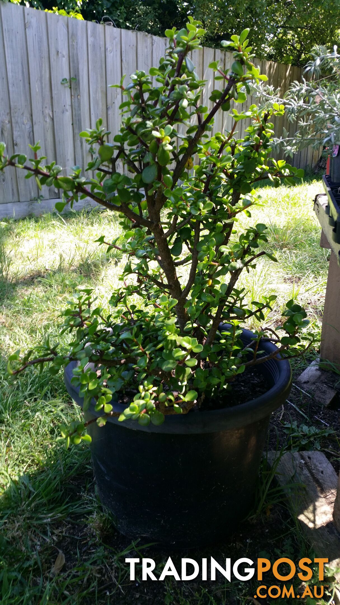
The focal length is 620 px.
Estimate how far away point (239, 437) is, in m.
1.117
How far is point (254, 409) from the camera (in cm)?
107.1
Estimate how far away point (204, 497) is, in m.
1.133
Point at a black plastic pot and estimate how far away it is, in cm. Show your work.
Pixel: (184, 464)
Edge pixels: (105, 504), (290, 388)
Apparent size = √((290 − 105)² + (504 − 388)²) = 218 px
Physical size ≈ 40.0 cm
Depth = focal length × physical size / apparent size = 620 × 40.0 / 218 = 113.8 cm
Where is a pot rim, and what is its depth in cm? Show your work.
Pixel: (211, 416)
Edge pixels: (93, 416), (289, 391)
Apparent size = √((289 − 93)² + (416 − 391)²) = 198 px
Physical size ≈ 34.1 cm
Depth = focal length × physical size / apparent size = 620 × 34.1 / 198 = 106.8 cm
